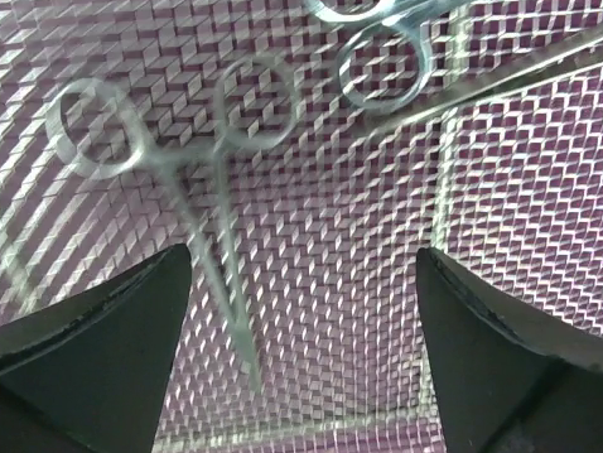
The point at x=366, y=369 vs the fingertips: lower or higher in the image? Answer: lower
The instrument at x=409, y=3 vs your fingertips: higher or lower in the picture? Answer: higher
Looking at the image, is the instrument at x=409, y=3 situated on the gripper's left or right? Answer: right
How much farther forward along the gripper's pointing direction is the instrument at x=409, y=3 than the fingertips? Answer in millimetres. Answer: 50 mm
